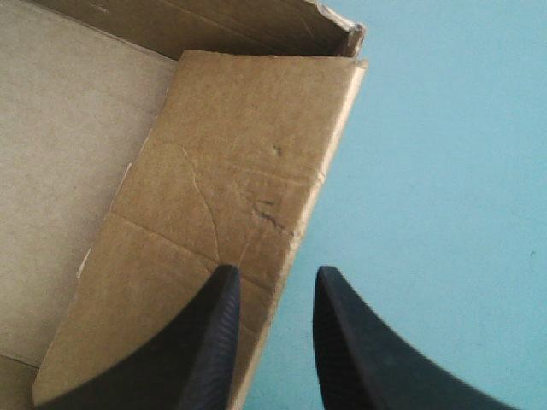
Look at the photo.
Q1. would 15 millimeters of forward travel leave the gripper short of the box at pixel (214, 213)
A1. yes

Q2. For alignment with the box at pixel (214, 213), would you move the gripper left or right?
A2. For the box at pixel (214, 213), it's left.

